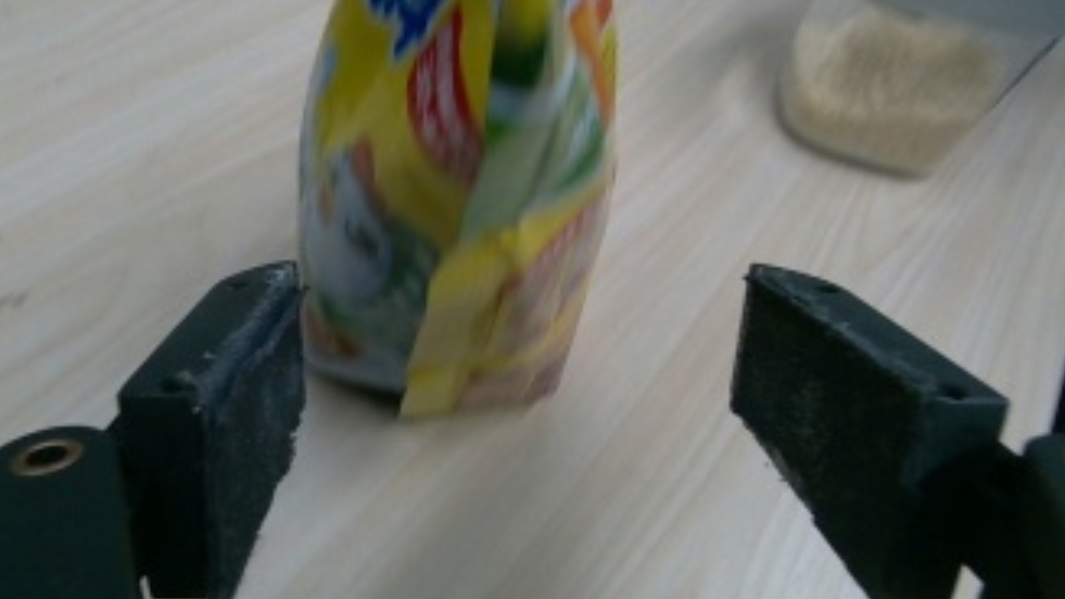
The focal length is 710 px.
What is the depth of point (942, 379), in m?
0.070
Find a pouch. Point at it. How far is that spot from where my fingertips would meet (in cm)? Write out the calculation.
Where the fingertips would meet: pixel (519, 314), depth ≈ 11.4 cm
Pouch: pixel (470, 170), depth ≈ 12.6 cm
Forward = object depth - fingertip depth = 12.6 - 11.4 = 1.2 cm
Right of the fingertips ≈ -0.8 cm
Down from the fingertips ≈ -2.5 cm
Distance = √(forward² + right² + down²) = √(1.2² + (-0.8)² + (-2.5)²) = 2.9 cm
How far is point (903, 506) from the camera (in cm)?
7.1
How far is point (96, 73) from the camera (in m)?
0.273
